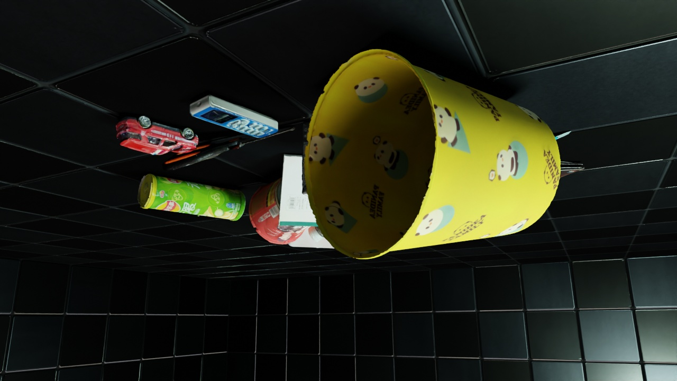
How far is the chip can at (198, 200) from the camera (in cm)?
104.2
